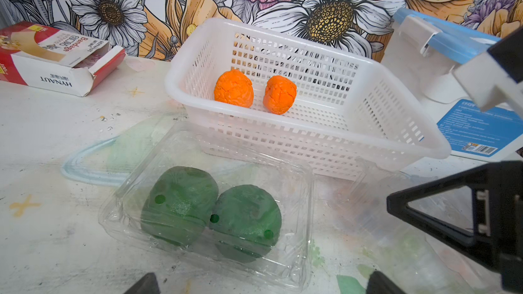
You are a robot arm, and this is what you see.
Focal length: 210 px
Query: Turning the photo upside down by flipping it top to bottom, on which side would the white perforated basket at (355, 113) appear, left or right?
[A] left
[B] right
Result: B
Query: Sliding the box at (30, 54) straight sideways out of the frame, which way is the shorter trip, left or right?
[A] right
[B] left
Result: B
